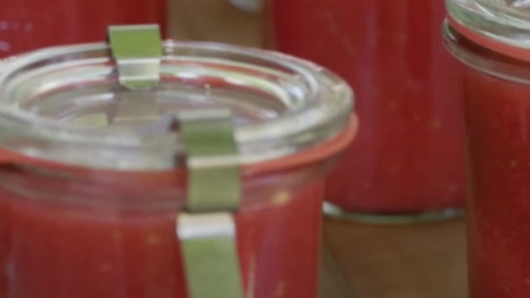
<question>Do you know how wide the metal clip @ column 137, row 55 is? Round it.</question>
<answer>1cm</answer>
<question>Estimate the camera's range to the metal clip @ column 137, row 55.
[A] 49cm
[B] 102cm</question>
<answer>A</answer>
